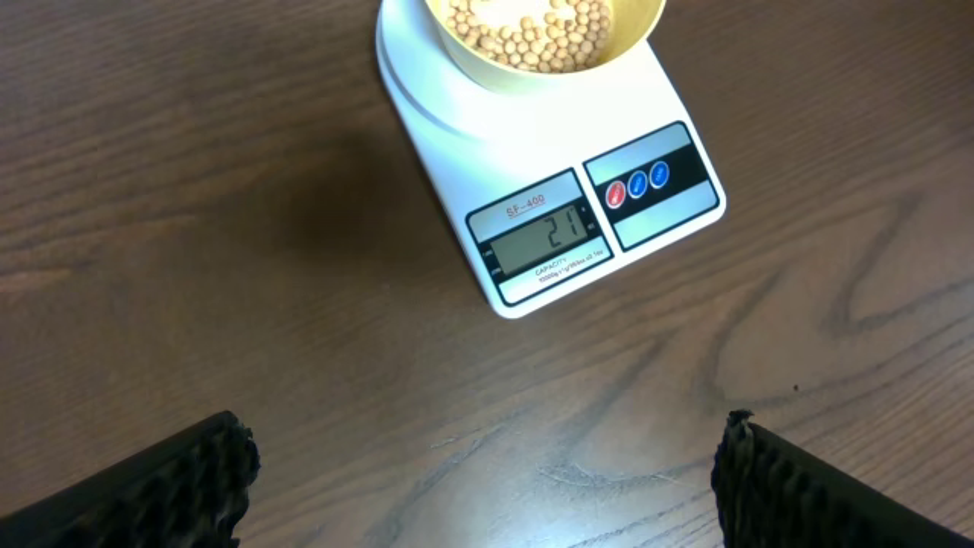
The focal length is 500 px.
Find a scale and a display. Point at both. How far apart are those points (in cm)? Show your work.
Scale: pixel (569, 168), depth ≈ 27.5 cm
Display: pixel (545, 236), depth ≈ 27.1 cm
Offset across the image ≈ 4.1 cm
Depth offset = 27.5 − 27.1 = 0.4 cm
Total distance = √(offset across the image² + depth offset²) = √(4.1² + 0.4²) = 4.1 cm
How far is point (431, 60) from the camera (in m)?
0.260
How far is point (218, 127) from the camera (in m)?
0.286
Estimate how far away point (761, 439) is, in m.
0.086
